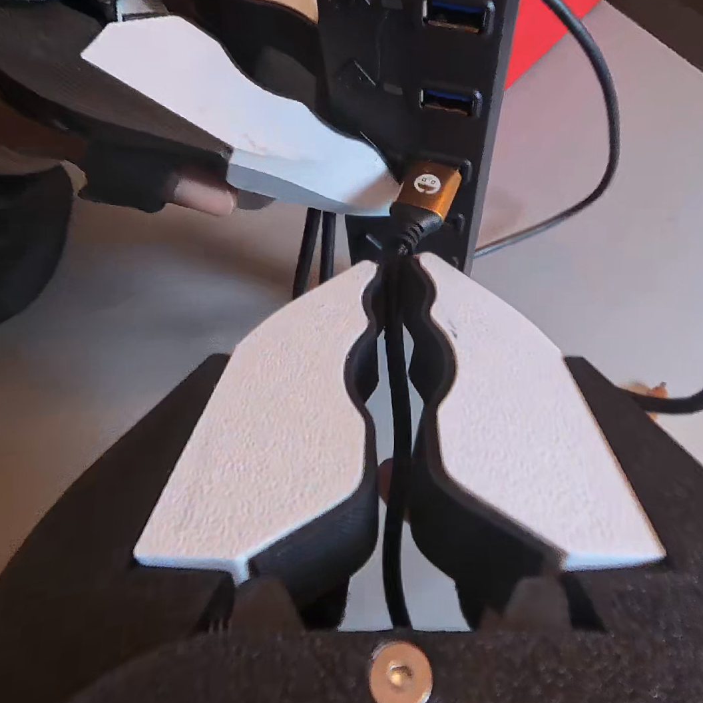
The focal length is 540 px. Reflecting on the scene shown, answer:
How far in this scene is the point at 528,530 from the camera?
0.07 m

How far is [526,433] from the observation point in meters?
0.08

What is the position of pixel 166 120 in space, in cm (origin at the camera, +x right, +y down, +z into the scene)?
(-4.5, -5.8, 13.2)

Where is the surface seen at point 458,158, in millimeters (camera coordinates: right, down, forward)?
(30, -54, 141)

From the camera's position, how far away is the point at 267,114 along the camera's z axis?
0.14m

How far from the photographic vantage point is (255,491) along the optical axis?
7.5 cm

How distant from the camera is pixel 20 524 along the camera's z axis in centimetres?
23.3

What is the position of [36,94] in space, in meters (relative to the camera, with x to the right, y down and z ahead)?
(-0.071, -0.059, 0.125)

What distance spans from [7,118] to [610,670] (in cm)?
20.7

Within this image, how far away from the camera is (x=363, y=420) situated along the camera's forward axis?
0.273ft

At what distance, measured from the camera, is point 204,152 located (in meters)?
0.14

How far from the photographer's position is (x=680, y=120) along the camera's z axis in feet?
1.00

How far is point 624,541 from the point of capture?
2.55 inches
